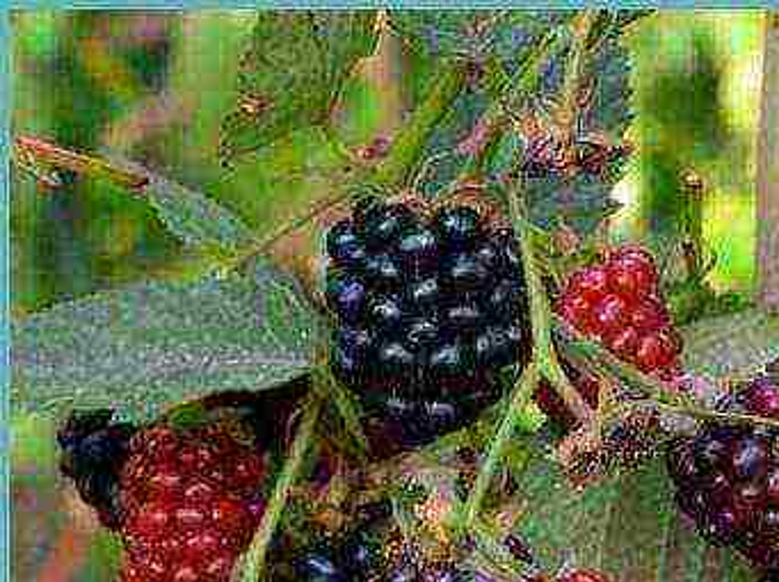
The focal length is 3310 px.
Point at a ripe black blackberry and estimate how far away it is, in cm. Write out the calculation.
Pixel: (423, 318)
Edge pixels: (405, 206), (430, 439)
Size in the image = sqrt((430 - 405)^2 + (439 - 206)^2) = 234 px
Real size: about 2.3 cm
Distance from the camera = focal length * real size / size in the image = 3310 * 2.3 / 234 = 32.5 cm
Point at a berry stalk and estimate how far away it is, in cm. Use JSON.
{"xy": [268, 530], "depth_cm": 33.5}
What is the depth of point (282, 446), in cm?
34.8
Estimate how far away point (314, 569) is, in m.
0.337
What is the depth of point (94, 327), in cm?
32.8
